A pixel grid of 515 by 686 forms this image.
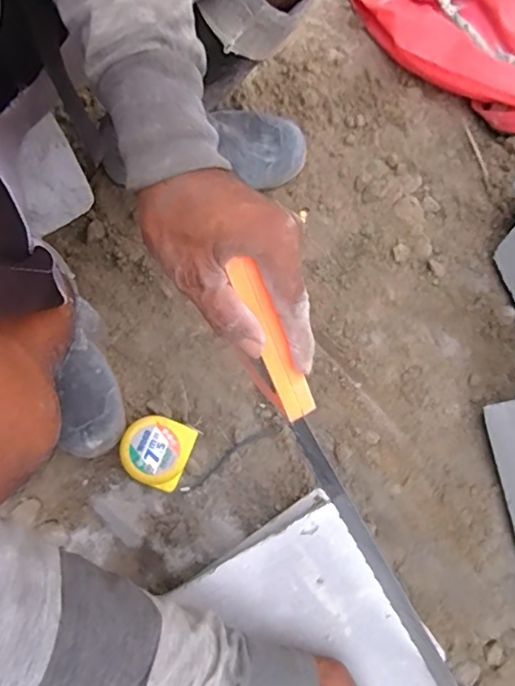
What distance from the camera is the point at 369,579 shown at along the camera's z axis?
16.41 inches

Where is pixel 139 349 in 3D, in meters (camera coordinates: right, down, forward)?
(-0.139, 0.009, 0.603)

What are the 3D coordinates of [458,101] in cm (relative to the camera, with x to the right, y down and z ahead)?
(26.6, -31.7, 75.0)

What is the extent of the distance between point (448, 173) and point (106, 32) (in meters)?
0.550

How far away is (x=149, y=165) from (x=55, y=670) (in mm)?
279

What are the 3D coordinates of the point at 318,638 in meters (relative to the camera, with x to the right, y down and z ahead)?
(0.050, 0.242, 0.398)

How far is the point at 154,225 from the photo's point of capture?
11.64 inches

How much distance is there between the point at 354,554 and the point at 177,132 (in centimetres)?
34.5

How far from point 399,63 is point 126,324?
1.688ft

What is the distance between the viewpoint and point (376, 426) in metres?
0.612

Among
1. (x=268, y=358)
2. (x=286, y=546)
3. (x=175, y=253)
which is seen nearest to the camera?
(x=175, y=253)

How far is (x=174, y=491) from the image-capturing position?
0.553m

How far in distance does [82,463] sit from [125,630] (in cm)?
30.8

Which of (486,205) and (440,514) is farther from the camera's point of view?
(486,205)

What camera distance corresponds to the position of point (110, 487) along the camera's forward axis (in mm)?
553

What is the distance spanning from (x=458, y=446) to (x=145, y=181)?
1.565 ft

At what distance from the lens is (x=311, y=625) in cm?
40.2

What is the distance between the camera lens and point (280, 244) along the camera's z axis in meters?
0.291

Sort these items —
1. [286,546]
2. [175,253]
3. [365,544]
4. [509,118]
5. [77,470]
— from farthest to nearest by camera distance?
[509,118]
[77,470]
[286,546]
[365,544]
[175,253]

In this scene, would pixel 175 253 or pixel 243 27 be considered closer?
pixel 175 253

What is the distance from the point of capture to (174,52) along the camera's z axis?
29.7cm

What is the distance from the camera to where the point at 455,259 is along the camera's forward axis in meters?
0.711

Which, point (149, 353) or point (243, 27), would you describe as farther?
point (149, 353)
